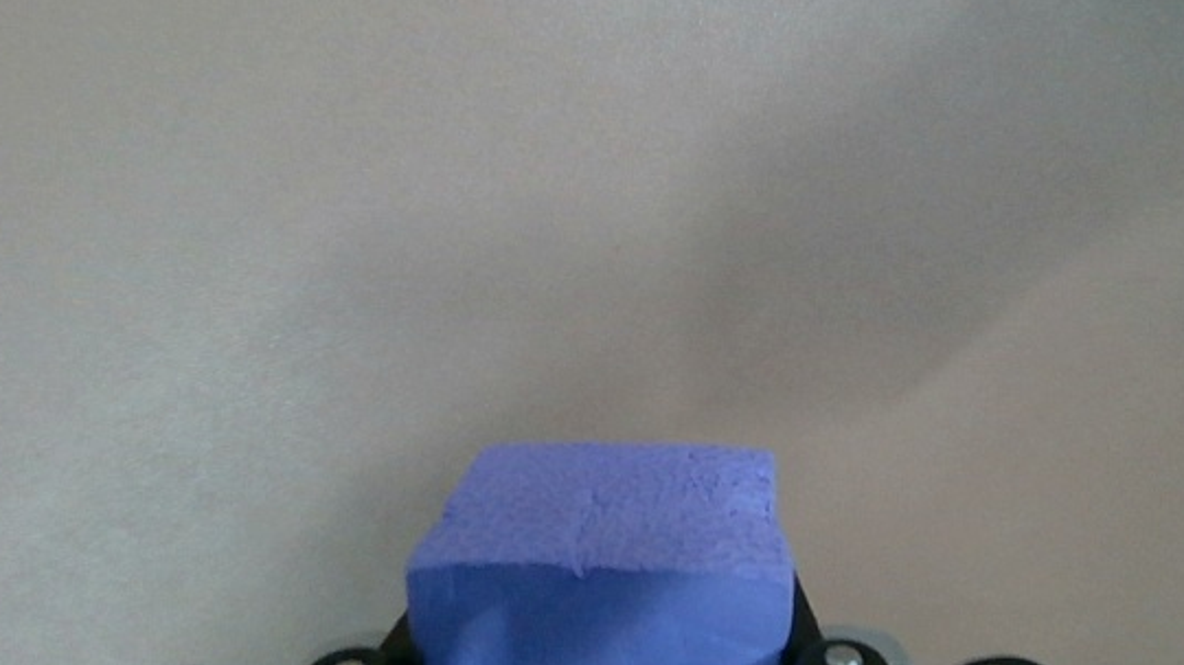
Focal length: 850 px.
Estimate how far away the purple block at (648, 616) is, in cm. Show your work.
Real span ≈ 5.2 cm
Opposite edges: (411, 616), (790, 616)
Apparent span = 790 - 411 = 379 px
Depth = focal length · real span / apparent span = 850 · 5.2 / 379 = 11.7 cm
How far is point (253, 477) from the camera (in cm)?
27.2
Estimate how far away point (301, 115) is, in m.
0.253
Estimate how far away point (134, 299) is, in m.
0.260
